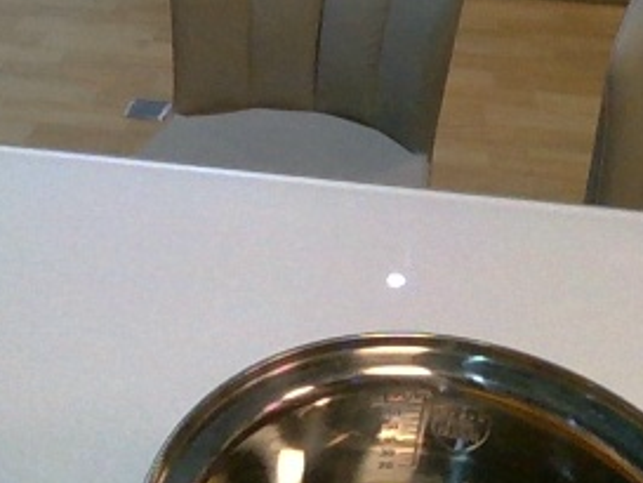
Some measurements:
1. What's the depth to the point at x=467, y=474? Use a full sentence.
Seen from the camera, the point at x=467, y=474 lies at a depth of 44.8 centimetres.
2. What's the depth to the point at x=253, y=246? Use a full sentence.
Seen from the camera, the point at x=253, y=246 lies at a depth of 76.8 centimetres.
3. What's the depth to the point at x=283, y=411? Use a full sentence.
Seen from the camera, the point at x=283, y=411 lies at a depth of 41.9 centimetres.
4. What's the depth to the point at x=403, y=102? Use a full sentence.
Seen from the camera, the point at x=403, y=102 lies at a depth of 151.2 centimetres.
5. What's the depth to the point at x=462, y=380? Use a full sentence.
Seen from the camera, the point at x=462, y=380 lies at a depth of 43.6 centimetres.
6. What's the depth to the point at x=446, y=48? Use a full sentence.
Seen from the camera, the point at x=446, y=48 lies at a depth of 143.9 centimetres.
